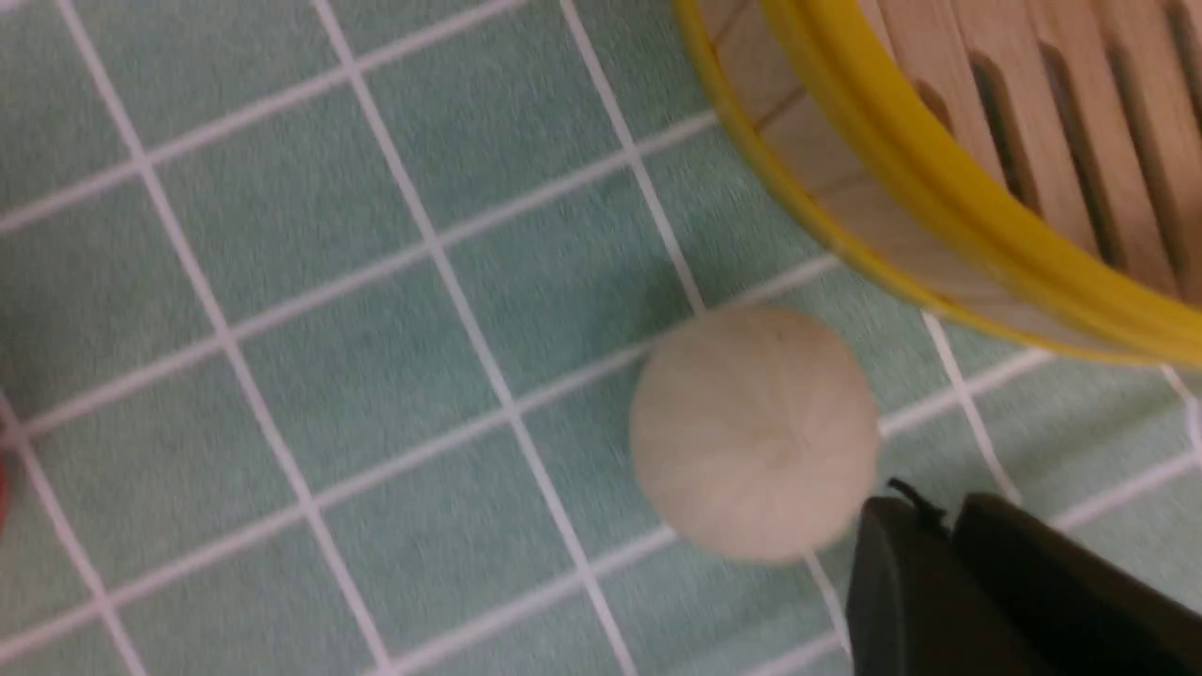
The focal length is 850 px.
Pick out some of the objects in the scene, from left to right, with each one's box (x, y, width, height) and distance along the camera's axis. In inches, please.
- beige round object: [630, 307, 250, 254]; 6.3 in
- yellow basket: [674, 0, 528, 367]; 5.5 in

